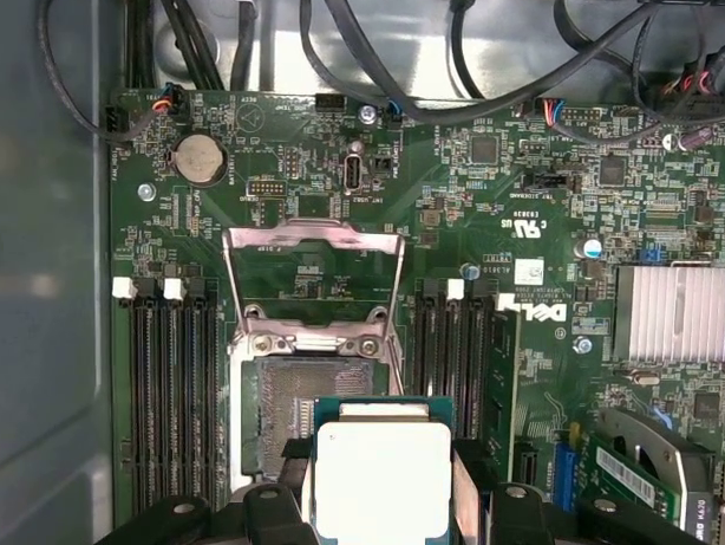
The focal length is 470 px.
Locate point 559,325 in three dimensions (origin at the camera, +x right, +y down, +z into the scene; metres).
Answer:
(0.090, 0.024, 0.214)

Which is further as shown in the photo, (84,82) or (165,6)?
(165,6)

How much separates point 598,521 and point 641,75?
191 millimetres

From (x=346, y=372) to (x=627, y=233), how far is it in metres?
0.142

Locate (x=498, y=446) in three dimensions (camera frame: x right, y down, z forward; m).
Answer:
(0.057, 0.072, 0.194)

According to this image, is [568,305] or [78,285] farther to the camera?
[568,305]

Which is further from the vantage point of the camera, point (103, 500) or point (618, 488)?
point (103, 500)

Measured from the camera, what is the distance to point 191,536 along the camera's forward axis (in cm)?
9.4

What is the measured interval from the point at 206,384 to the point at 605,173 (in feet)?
0.664

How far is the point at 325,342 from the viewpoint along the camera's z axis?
20.2 cm

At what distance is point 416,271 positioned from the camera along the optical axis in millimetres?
210

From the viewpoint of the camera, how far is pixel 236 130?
203 mm

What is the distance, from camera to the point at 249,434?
209 millimetres

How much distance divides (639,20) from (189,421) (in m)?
0.252

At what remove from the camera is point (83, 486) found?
0.629 ft

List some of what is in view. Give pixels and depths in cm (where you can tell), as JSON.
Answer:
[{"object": "green motherboard", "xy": [500, 188], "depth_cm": 20.9}, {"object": "open black square socket", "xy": [312, 395]}]

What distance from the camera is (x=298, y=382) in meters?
0.207

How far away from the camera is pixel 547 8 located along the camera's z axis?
221 millimetres
